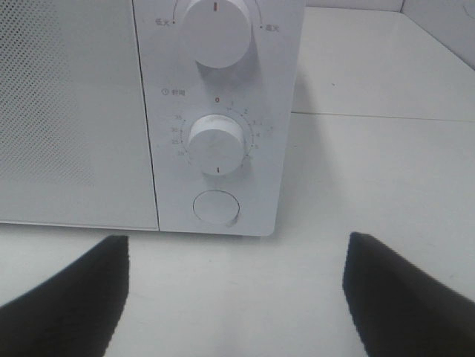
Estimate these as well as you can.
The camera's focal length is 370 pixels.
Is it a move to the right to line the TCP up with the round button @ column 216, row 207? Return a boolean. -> false
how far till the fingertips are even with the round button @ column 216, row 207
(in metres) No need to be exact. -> 0.15
